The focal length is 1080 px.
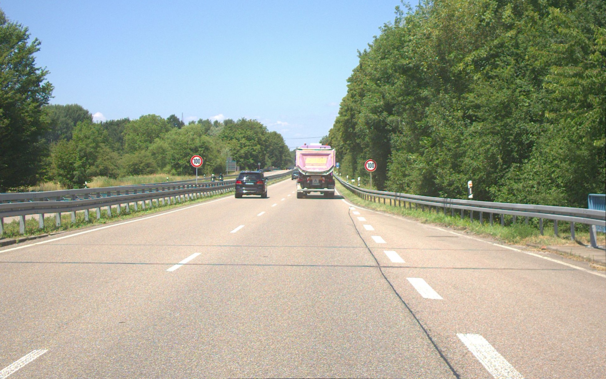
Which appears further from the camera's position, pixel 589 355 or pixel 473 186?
pixel 473 186

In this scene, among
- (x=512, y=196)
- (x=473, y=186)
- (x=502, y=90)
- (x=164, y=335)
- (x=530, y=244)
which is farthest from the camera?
(x=502, y=90)

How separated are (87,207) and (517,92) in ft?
45.9

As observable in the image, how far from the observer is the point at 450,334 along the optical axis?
35.3 feet

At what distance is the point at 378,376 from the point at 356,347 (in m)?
1.45

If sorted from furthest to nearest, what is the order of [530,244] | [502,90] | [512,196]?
1. [502,90]
2. [512,196]
3. [530,244]

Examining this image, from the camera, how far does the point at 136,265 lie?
18.4 metres

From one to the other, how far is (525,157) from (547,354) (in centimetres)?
2502

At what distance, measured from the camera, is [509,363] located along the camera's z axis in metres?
9.15

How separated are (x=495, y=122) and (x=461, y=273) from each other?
2167 cm

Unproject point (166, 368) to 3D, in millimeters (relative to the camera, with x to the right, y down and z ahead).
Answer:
(-1071, 1446, 8606)

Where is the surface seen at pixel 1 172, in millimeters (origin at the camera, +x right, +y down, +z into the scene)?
(-21651, -922, 78040)

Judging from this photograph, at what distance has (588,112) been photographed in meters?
30.6

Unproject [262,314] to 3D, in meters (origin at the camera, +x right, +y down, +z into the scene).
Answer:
(-0.43, 1.43, 12.15)

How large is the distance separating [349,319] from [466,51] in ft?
101

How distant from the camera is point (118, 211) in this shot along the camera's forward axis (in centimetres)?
3909

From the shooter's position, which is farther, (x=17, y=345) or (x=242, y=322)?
(x=242, y=322)

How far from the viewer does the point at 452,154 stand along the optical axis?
38042 millimetres

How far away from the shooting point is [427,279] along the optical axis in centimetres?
1662

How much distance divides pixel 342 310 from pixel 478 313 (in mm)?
1570

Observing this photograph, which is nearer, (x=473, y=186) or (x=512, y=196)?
(x=512, y=196)

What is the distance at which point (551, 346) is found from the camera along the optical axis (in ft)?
33.1

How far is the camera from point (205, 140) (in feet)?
218
